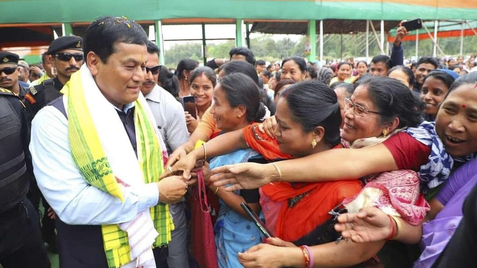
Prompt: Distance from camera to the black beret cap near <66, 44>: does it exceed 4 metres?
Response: No.

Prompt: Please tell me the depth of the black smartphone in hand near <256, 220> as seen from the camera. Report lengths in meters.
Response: 1.33 metres.

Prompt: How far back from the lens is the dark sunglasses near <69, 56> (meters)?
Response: 2.12 metres.

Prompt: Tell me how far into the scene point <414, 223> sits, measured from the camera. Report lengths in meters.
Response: 1.10 metres.

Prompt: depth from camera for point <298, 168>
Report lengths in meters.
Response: 1.21 metres.

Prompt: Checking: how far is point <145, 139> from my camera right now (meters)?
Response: 1.45 metres.

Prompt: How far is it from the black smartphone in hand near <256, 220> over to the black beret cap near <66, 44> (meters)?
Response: 1.41 metres.

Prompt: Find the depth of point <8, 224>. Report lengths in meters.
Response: 1.65 metres.

